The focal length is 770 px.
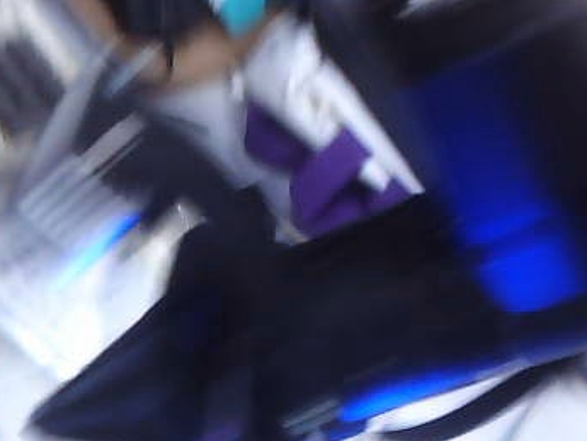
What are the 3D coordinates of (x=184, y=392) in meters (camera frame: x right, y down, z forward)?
(-0.032, 0.051, 0.224)

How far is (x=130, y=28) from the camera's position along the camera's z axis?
2.057 feet

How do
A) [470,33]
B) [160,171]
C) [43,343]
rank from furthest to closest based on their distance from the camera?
[43,343] > [160,171] > [470,33]

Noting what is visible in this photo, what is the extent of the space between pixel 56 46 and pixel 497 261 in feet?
1.562

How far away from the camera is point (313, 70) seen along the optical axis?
24.59 inches

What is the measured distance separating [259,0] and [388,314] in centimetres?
53.2

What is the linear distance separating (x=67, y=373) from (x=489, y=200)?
37.3 cm

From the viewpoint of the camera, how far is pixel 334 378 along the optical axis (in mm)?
206

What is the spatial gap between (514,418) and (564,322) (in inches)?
16.68

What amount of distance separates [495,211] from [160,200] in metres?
0.084

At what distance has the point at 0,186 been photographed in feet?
1.788

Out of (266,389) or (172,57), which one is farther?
(172,57)

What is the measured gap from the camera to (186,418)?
0.224 meters

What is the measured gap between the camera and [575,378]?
62.5 cm

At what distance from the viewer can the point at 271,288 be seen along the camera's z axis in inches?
8.27

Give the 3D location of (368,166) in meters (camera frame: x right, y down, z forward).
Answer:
(0.058, -0.042, 0.603)

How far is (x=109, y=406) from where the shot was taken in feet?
0.750

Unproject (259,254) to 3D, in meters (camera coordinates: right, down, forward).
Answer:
(-0.009, 0.009, 0.212)

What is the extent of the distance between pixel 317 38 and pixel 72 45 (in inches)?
7.90

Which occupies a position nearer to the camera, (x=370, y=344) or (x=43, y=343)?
(x=370, y=344)

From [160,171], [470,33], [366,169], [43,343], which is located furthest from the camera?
[366,169]

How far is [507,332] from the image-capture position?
197 millimetres

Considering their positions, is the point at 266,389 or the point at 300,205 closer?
the point at 266,389
